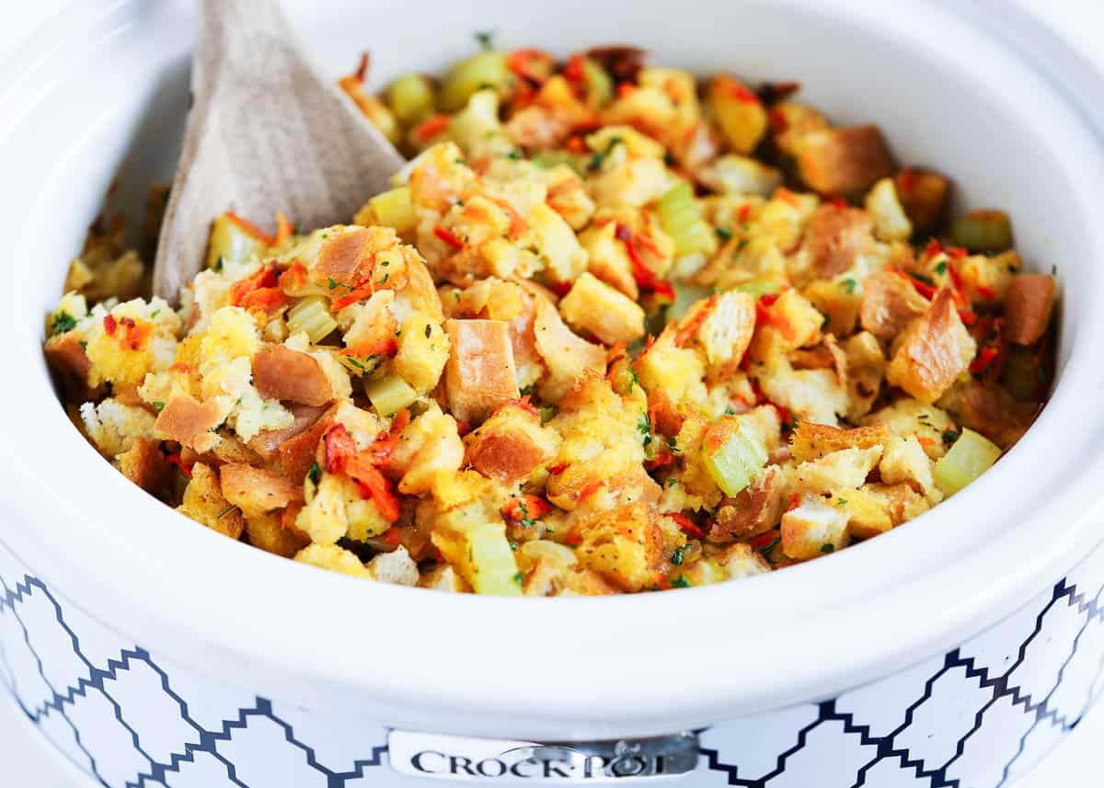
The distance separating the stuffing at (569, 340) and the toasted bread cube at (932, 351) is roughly 9 centimeters.
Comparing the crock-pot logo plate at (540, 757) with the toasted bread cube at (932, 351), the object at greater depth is the toasted bread cube.
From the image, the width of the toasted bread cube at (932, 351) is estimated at 2 centimeters.
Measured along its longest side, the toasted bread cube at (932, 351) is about 3 centimeters.
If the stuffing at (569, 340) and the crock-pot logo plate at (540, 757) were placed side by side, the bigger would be the stuffing.
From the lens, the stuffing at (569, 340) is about 48 centimeters away.
